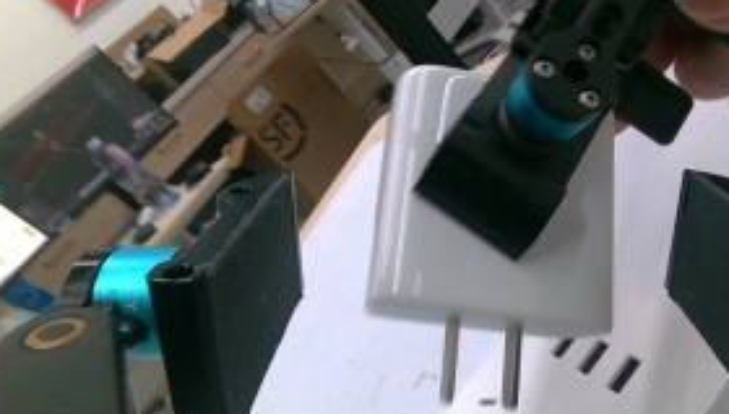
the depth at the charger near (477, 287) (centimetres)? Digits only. 10.3
